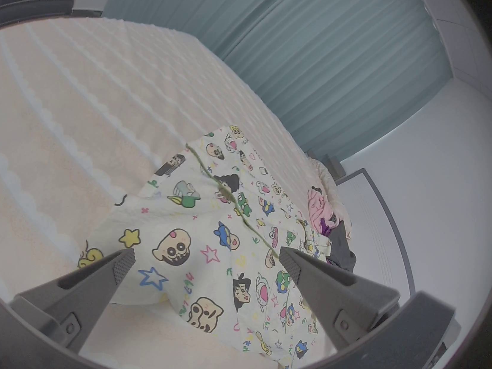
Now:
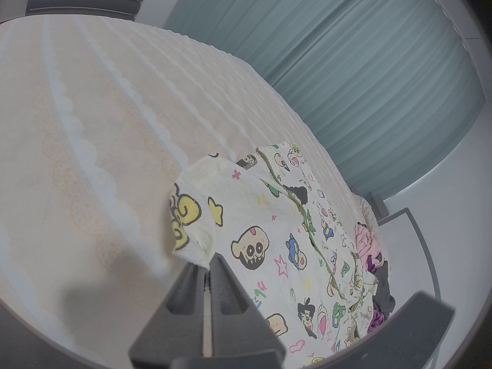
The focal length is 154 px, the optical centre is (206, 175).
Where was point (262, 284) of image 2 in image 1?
[190, 275]
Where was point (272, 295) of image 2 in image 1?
[200, 282]
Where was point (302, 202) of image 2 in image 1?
[233, 189]
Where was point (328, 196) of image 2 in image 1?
[274, 170]
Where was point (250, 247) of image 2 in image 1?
[170, 249]
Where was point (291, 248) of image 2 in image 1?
[222, 234]
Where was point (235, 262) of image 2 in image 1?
[160, 264]
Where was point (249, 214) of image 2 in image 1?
[165, 221]
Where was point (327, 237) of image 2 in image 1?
[268, 213]
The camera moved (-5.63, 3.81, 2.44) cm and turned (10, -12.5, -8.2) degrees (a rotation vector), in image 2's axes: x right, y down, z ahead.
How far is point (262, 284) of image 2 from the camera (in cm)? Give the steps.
Same point in image 1: (190, 275)
Lens distortion: too large to triangulate
Depth: about 11.1 cm
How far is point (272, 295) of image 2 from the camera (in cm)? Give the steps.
Same point in image 1: (200, 282)
Lens distortion: too large to triangulate
Depth: about 11.1 cm
